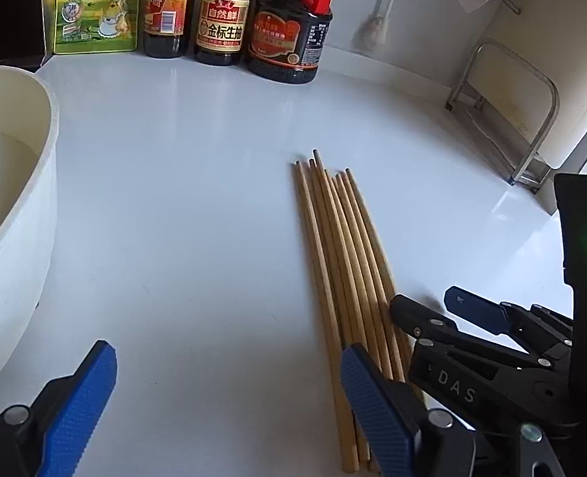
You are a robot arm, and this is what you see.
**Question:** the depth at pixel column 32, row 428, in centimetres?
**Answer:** 5.5 centimetres

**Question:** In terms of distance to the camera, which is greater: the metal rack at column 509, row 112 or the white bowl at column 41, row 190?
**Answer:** The metal rack

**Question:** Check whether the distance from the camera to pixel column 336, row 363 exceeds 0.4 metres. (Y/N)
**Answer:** N

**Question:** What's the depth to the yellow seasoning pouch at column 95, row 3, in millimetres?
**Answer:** 345 millimetres

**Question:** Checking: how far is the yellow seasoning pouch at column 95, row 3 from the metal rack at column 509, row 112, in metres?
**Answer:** 0.625 metres

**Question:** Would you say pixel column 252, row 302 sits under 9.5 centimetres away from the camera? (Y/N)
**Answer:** N

